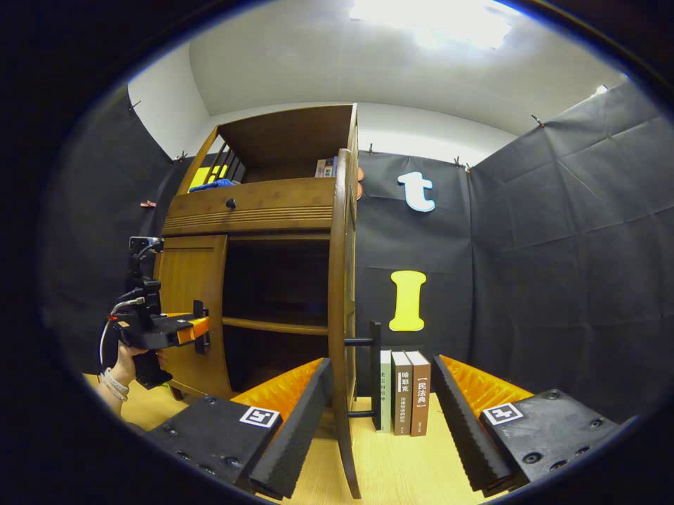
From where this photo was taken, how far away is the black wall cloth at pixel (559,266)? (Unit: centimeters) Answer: 48.5
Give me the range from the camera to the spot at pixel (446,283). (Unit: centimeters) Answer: 98.8
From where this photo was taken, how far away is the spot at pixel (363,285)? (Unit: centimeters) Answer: 102.9
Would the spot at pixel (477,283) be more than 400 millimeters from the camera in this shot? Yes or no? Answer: Yes.
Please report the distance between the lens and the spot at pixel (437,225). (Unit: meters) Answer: 1.073
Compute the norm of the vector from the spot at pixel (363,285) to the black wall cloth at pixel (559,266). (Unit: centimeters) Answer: 84.7
